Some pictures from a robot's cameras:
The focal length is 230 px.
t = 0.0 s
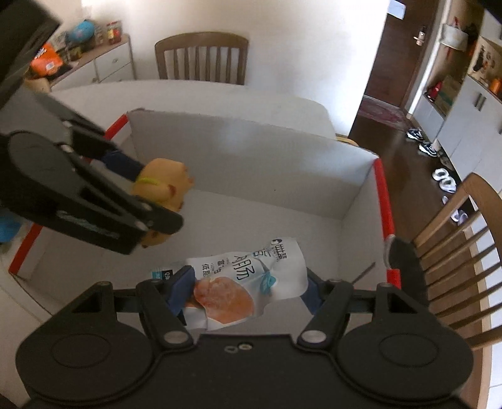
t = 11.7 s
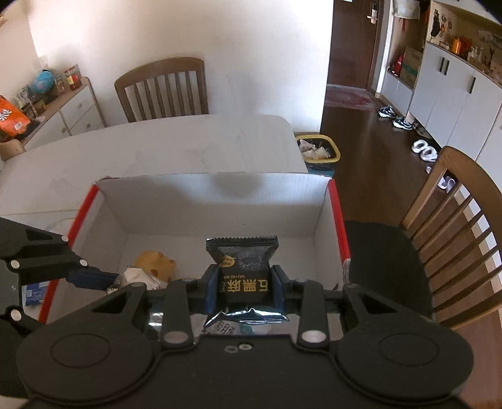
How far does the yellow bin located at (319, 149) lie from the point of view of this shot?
1195 mm
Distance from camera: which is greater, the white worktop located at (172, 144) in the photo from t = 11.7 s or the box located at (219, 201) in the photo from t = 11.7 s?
the white worktop
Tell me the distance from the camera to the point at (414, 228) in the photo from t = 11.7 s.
638 mm
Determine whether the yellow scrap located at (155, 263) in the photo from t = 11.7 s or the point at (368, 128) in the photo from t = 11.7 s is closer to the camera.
the yellow scrap located at (155, 263) in the photo from t = 11.7 s
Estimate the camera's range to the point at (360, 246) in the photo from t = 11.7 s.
644 mm
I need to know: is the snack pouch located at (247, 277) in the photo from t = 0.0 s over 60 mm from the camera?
yes
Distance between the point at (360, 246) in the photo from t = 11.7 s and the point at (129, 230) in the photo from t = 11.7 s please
620 mm
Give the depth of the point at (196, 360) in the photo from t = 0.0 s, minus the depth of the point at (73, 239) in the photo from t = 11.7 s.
-152 mm
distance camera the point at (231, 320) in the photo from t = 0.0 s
120 mm
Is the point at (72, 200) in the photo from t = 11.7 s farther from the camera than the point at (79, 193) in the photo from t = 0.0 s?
yes
